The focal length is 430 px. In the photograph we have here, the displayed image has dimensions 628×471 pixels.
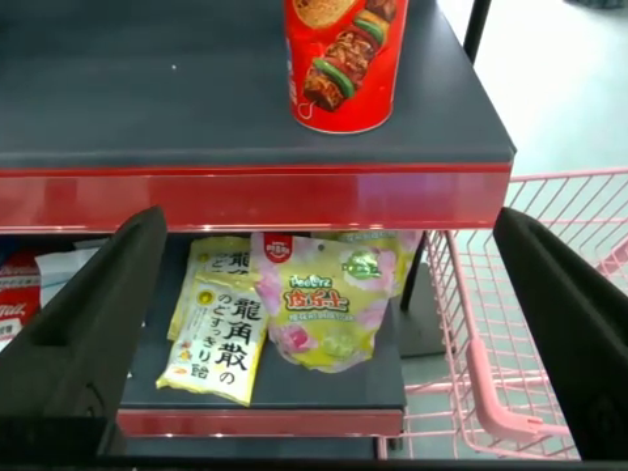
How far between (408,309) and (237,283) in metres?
0.72

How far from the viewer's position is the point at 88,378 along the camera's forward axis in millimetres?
78

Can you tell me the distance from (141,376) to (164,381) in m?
0.04

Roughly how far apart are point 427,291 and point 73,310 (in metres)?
1.26

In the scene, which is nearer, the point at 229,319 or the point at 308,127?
the point at 308,127

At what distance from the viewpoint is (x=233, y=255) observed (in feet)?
2.31

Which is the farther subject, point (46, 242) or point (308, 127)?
point (46, 242)

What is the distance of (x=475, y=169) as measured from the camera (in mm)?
253

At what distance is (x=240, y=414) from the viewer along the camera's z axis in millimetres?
577

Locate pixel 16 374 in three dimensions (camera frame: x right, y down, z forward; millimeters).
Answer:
(-50, 23, 69)

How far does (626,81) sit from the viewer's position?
81.46 inches

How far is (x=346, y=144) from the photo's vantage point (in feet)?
0.82

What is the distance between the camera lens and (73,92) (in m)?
0.30

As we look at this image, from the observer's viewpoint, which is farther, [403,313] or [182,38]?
[403,313]

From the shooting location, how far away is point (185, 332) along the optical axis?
2.021ft

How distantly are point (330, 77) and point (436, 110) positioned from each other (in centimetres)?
8.5

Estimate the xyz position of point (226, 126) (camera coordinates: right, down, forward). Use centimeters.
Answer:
(-5.4, -6.8, 26.2)
